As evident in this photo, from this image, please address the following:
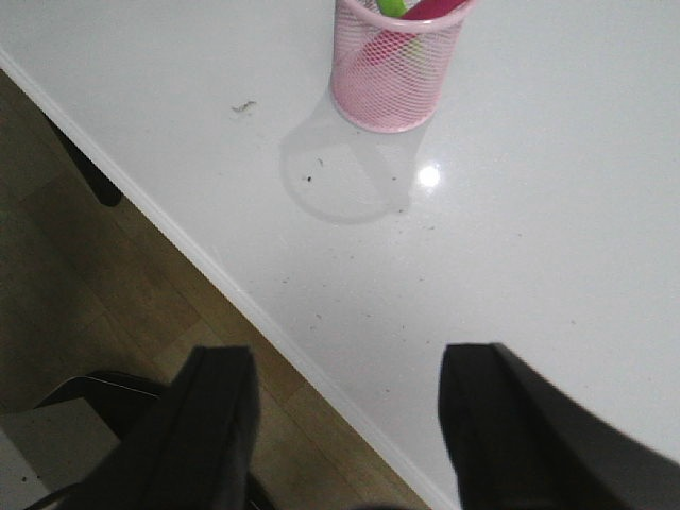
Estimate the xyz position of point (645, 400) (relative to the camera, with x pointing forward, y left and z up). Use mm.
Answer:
(304, -178, -91)

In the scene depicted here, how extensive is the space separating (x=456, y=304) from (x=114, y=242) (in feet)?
3.375

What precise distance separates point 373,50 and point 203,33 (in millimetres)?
166

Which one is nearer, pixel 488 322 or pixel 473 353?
pixel 473 353

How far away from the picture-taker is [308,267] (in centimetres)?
32.9

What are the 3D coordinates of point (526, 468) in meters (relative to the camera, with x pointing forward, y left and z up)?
(0.079, -0.029, -0.034)

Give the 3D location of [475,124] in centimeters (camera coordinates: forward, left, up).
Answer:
(37.9, -10.0, 8.5)

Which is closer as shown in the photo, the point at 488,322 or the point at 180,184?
the point at 488,322

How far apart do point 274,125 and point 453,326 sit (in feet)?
0.605

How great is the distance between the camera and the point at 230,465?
83 millimetres

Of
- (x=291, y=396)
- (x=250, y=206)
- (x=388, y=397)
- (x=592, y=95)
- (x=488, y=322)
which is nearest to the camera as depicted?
(x=388, y=397)

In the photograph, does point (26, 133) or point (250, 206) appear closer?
point (250, 206)

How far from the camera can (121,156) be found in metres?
0.356

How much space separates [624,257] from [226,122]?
281mm

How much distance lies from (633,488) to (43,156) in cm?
142.4

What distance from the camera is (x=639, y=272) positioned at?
33.7 cm

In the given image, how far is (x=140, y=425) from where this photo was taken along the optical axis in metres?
0.085

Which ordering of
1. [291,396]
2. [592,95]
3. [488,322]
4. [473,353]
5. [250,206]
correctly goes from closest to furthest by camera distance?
[473,353], [488,322], [250,206], [592,95], [291,396]

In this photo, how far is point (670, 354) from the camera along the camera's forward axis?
1.035ft

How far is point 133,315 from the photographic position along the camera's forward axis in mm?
1114

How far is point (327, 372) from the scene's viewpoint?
0.995ft

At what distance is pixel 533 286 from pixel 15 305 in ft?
3.694

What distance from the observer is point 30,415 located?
2.567ft
